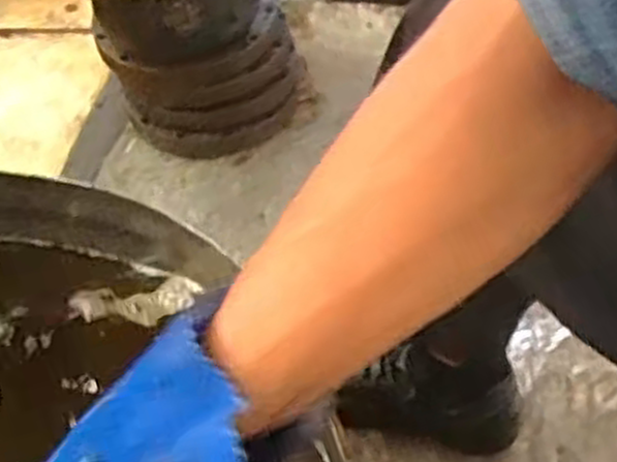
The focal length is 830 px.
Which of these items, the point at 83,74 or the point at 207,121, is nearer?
the point at 207,121

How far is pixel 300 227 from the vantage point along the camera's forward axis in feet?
1.089

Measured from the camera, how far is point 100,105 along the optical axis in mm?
1354

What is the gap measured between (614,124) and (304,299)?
0.136 metres

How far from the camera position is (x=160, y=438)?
13.24 inches

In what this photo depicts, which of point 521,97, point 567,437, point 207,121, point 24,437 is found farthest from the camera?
point 207,121

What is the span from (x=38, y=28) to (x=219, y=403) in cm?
140.8

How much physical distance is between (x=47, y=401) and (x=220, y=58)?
64.4 centimetres

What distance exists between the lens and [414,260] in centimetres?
32.1

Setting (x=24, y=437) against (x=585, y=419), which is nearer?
(x=24, y=437)

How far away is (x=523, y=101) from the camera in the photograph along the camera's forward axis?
0.295 meters

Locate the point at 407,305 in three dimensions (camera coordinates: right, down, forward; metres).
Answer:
(0.040, 0.030, 0.336)

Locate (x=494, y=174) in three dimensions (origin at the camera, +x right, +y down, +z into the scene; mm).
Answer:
(69, -21, 306)

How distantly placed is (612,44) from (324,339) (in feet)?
0.509

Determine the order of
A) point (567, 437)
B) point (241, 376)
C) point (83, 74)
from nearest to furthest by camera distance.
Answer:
point (241, 376)
point (567, 437)
point (83, 74)

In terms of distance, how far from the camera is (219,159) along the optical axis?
1.215 m

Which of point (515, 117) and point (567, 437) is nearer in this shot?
point (515, 117)

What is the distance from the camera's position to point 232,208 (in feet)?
3.814

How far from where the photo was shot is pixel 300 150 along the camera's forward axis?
1224 mm

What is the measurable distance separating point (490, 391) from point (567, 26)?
22.31 inches

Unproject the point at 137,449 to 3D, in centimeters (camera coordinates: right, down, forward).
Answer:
(-6.9, 8.8, 34.3)

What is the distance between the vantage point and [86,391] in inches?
23.25

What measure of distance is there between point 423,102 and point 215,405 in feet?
0.460
